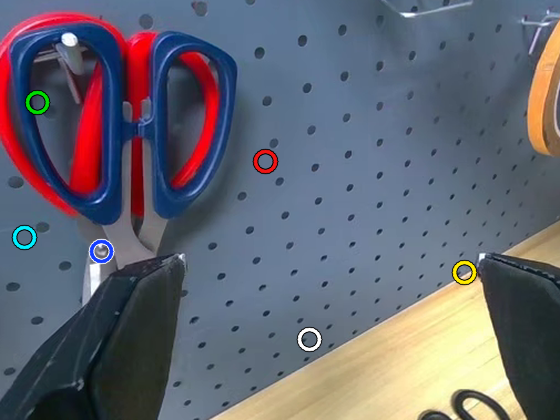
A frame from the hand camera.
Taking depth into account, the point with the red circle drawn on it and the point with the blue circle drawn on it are 9.2 cm apart.
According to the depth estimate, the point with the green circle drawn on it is 17.0 cm from the camera.
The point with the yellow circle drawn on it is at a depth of 39.4 cm.
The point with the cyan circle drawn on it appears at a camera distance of 19.5 cm.
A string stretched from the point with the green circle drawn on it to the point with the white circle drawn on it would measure 24.0 cm.
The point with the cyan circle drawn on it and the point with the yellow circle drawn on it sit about 34.7 cm from each other.
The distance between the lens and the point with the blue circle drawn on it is 20.2 cm.
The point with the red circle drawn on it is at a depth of 23.5 cm.
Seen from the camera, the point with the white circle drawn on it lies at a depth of 32.9 cm.
